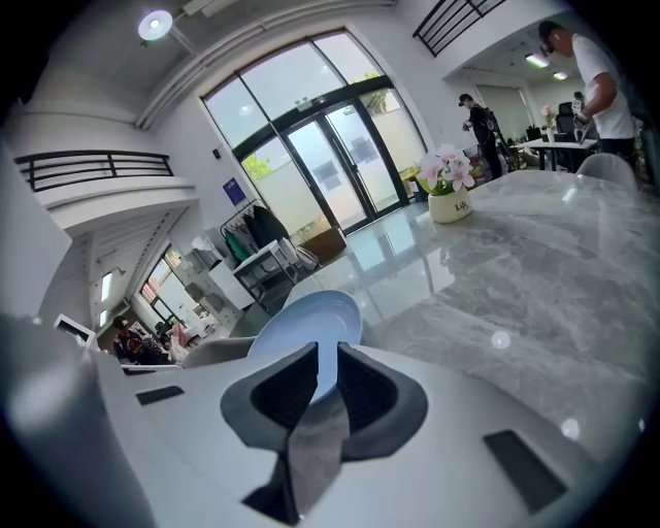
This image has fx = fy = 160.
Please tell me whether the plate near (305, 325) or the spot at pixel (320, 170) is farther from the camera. The spot at pixel (320, 170), by depth.
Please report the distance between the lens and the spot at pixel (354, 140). Estimated at 245.6 cm.
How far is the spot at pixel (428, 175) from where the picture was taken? I'd estimate 30.7 cm.
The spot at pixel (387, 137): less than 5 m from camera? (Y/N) Y
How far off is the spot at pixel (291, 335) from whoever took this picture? It's 32.0 cm away.
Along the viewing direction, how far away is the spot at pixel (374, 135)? Maybe 239.8 cm.
